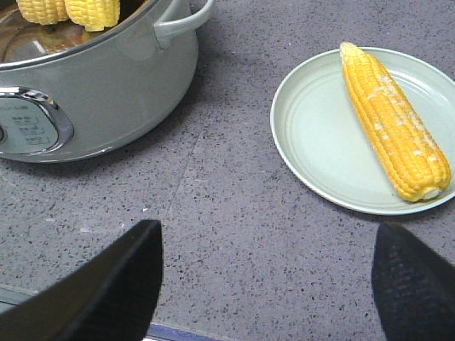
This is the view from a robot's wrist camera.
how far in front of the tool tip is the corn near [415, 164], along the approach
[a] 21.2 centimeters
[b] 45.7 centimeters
[a]
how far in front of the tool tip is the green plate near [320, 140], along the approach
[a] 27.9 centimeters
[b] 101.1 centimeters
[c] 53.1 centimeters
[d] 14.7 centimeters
[a]
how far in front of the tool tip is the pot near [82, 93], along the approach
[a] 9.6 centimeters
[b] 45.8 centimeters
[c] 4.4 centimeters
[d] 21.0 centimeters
[d]
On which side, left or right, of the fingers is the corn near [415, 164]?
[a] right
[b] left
[a]
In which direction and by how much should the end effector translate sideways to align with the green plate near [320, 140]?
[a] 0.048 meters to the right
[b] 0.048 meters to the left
[a]
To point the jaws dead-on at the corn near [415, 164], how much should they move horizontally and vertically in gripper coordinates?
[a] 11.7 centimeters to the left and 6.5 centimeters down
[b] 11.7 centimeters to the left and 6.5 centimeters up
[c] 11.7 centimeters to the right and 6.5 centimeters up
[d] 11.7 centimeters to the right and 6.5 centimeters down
[d]
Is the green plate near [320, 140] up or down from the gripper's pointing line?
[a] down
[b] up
[a]
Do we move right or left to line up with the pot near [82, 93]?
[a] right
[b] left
[b]
